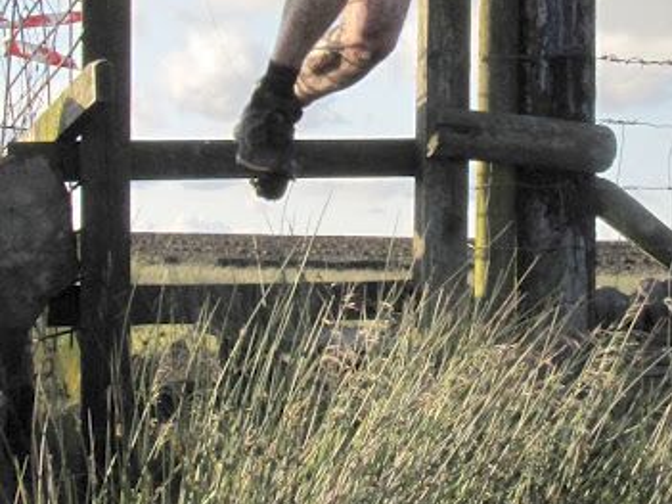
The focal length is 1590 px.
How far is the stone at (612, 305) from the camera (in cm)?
763.3
